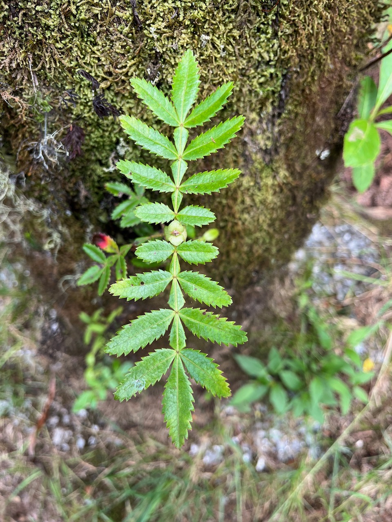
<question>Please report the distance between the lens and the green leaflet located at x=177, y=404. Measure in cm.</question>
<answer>12.7 cm</answer>
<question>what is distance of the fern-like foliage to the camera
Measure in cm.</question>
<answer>13.8 cm</answer>
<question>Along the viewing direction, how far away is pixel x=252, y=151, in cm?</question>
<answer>17.7 cm</answer>
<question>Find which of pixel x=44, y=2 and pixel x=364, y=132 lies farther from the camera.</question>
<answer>pixel x=364, y=132</answer>
